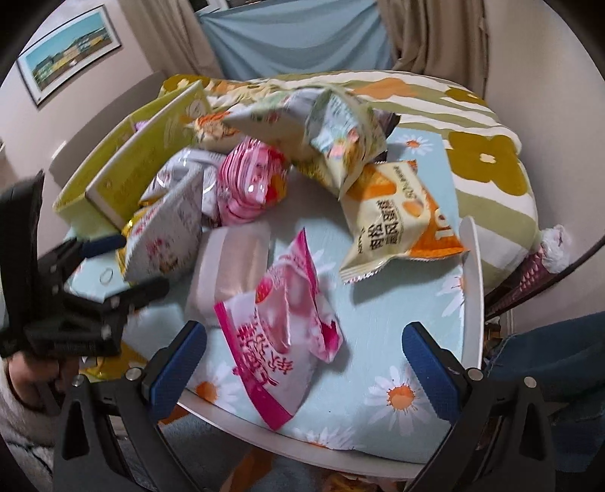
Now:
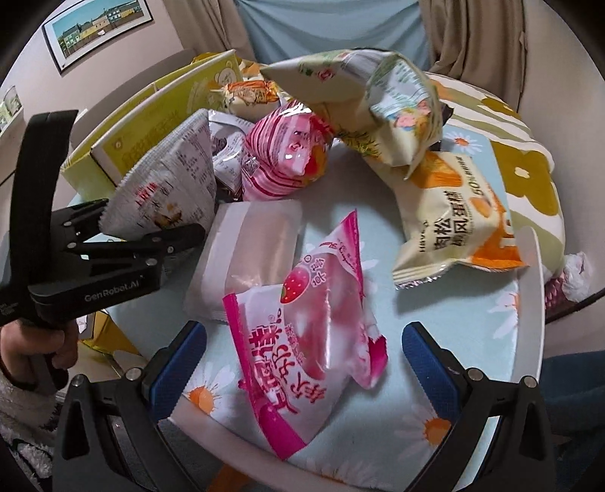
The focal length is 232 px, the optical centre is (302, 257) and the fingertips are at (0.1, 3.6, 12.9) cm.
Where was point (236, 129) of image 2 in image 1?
[209, 164]
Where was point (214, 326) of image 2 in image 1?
[211, 331]
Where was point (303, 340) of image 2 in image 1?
[273, 328]
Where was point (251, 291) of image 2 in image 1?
[234, 298]
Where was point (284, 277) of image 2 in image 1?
[257, 285]
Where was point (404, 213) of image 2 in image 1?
[349, 222]
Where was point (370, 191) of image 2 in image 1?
[327, 204]
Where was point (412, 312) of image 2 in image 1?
[366, 301]
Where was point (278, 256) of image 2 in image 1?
[253, 269]
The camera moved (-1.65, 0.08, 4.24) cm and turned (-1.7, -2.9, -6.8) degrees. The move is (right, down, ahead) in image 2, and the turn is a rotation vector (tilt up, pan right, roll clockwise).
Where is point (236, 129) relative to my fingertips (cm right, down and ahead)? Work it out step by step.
In image 1: (209, 164)
Lens distortion: too large to triangulate
Estimated depth ≈ 20.3 cm
Right of the camera ≈ -6.7 cm
Down from the camera ≈ -13.0 cm
From the fingertips = (right, down, depth) - fingertips = (-6.7, -13.0, 20.3) - (0.1, 3.6, 12.9) = (-6.8, -16.6, 7.4) cm
Is that point where the fingertips would close? no
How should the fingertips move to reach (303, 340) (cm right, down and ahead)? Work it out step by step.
In image 1: (273, 328)
Lens distortion: small
Without the rotation = (273, 328) rotated by (1.7, 2.9, 6.8) degrees = (277, 317)
Shift in x = 277 - 303 = -26 px
Pixels from centre = 277 - 302 = -25 px
Depth = (focal length * move right - pixels from centre * move ahead) / shift = (232 * (-1.65) - (-25) * 4.24) / (-26) = (-382.8 - (-106)) / (-26) = -276.8 / (-26) = 10.6 cm
Right of the camera ≈ 0.1 cm
Down from the camera ≈ 4.0 cm
From the fingertips = (right, down, depth) - fingertips = (0.1, 4.0, 10.6) - (0.1, 3.6, 12.9) = (0.0, 0.4, -2.3) cm
Is that point where the fingertips would close? yes
